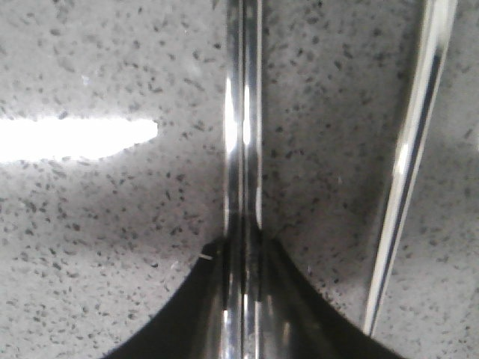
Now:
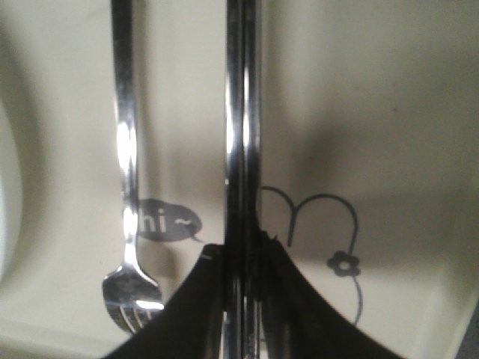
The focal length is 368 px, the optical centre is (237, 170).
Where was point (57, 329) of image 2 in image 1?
out of view
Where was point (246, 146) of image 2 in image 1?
moved
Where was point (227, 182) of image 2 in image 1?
moved
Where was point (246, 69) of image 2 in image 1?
moved
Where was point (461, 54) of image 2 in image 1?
out of view
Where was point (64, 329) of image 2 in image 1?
out of view
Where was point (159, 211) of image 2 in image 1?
out of view
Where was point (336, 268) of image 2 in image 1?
out of view
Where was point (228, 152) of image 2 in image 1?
moved
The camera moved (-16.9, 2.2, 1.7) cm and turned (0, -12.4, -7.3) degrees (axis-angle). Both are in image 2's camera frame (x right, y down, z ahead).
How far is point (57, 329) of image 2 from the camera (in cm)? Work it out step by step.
Match in image 1: out of view, so can't triangulate
Depth ≈ 17.4 cm
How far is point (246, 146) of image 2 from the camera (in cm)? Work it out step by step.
Match in image 1: it moved, so can't triangulate
Depth ≈ 11.4 cm
